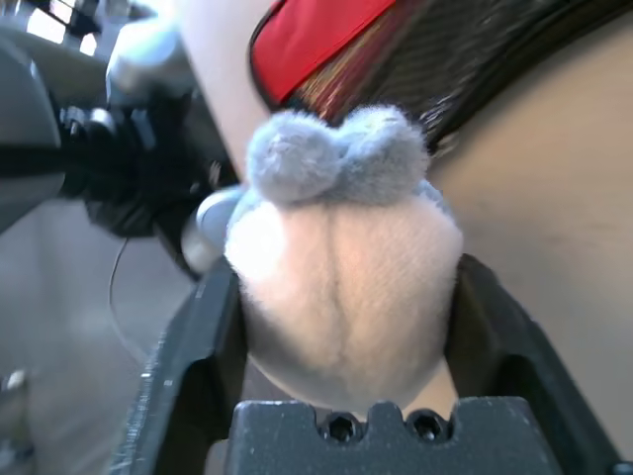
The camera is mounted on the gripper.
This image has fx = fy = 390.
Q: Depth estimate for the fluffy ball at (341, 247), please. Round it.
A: 10 cm
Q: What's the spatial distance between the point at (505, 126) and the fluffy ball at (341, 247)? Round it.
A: 10 cm
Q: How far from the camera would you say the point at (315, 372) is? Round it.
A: 11 cm
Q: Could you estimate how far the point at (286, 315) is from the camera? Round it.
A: 11 cm
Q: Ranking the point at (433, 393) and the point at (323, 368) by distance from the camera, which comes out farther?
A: the point at (433, 393)
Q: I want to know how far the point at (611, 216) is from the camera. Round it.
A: 13 cm
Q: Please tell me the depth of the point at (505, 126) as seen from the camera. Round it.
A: 15 cm
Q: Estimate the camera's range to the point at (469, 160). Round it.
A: 16 cm
